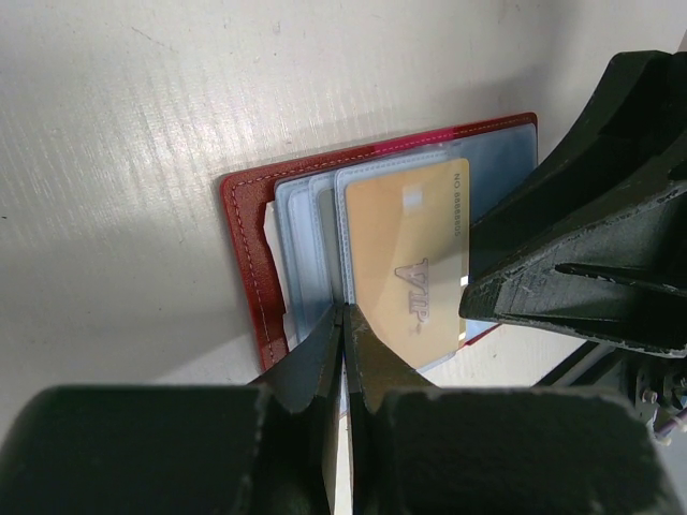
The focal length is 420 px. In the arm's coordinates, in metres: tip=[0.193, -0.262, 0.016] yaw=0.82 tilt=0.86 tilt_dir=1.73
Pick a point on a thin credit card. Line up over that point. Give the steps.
Thin credit card: at (409, 217)
Going straight down, the gripper lands at: (326, 305)
Offset right in the picture ≈ 0.027 m
Offset up in the picture ≈ 0.032 m
Picture right, in the arm's axes = (cos(yaw), sin(yaw)) = (cos(0.82), sin(0.82)) = (0.682, 0.731)
Picture up, in the arm's axes = (-sin(yaw), cos(yaw)) = (-0.731, 0.682)
Move = offset right · picture right + offset up · picture up = 0.027 · (0.682, 0.731) + 0.032 · (-0.731, 0.682) = (-0.005, 0.042) m
New position = tip + move = (0.193, -0.262) + (-0.005, 0.042) = (0.188, -0.220) m
Length of the move = √((-0.005)² + 0.042²) = 0.042 m
Lined up to begin with (within 0.02 m)? 0.042 ≥ 0.02, so no
